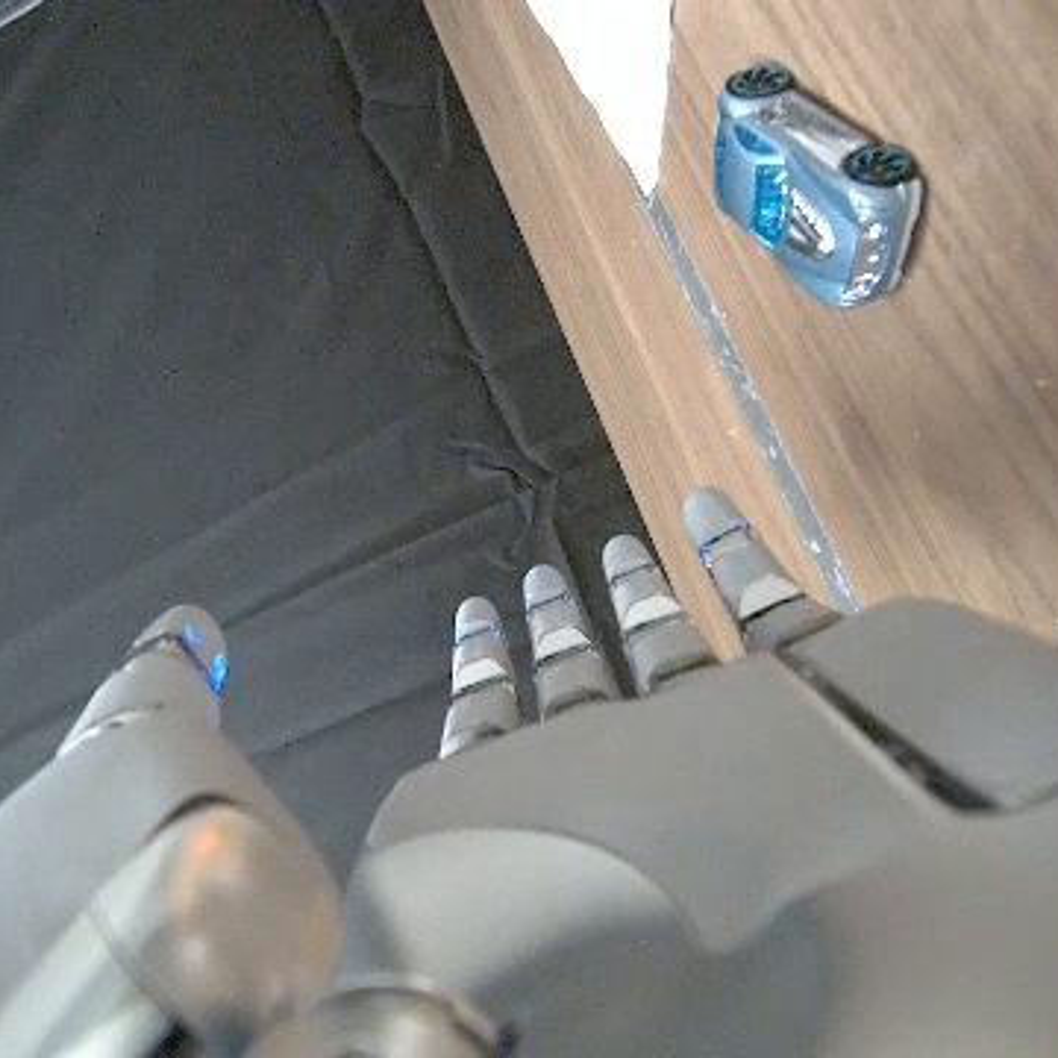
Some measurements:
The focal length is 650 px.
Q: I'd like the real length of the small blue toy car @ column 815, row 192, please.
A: ~6.4 centimeters
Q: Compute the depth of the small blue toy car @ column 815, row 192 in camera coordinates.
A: ~16.5 centimeters
